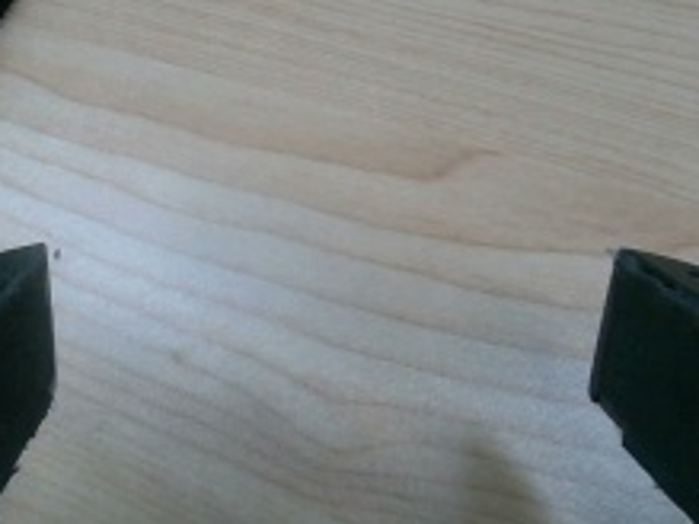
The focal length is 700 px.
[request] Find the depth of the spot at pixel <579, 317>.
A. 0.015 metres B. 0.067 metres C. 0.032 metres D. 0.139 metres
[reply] D
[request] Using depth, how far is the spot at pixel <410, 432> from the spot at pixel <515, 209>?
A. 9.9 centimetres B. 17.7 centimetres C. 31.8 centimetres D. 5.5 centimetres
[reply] D
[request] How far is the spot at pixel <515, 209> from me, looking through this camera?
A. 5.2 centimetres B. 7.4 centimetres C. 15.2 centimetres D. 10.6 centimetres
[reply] C
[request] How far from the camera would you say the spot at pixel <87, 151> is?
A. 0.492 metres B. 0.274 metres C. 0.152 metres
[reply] C
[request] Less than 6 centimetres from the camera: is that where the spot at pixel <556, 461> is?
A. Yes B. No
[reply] B
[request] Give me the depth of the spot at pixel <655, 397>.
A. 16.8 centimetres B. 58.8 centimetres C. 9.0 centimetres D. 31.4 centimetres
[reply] C
